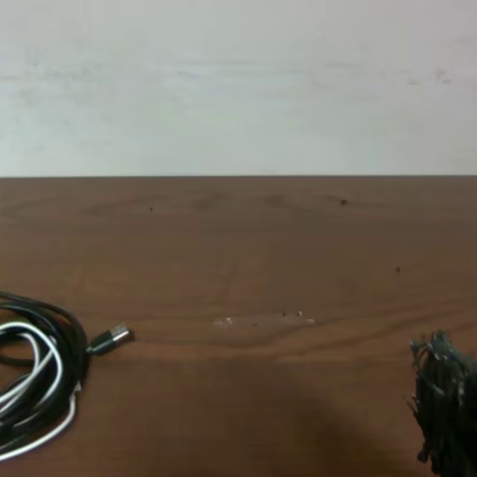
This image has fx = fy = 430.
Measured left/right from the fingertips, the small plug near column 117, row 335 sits 6.1 centimeters left.
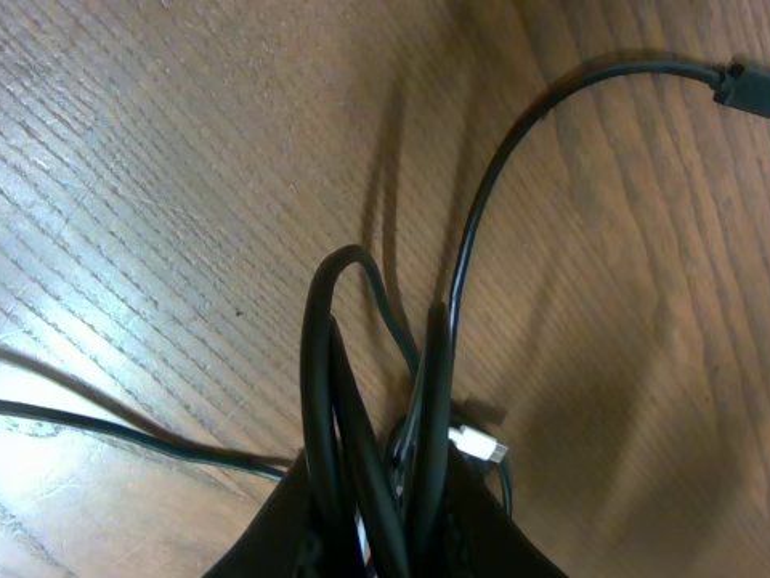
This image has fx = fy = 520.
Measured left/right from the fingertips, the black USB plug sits 14.8 centimeters right.
